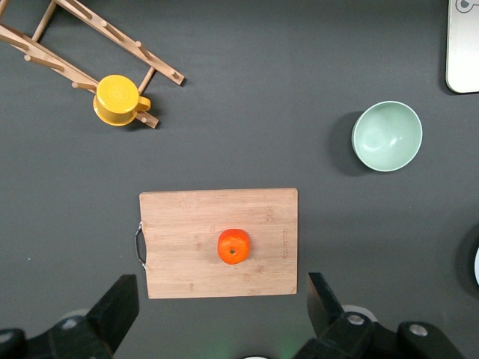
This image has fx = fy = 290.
Q: If you were aiming the camera, would you swing it right or left to put the wooden rack at pixel x=19, y=43 dead centre?
A) right
B) left
A: B
Q: Which of the orange at pixel x=233, y=241 or the wooden cutting board at pixel x=183, y=222 would a compact lightbox less easily hold for photographing?
A) the wooden cutting board
B) the orange
A: A
Q: If someone subtracted the length of the orange at pixel x=233, y=241 from the length of the wooden cutting board at pixel x=183, y=222 and got a positive number, did they make an error?
A) no
B) yes
A: A
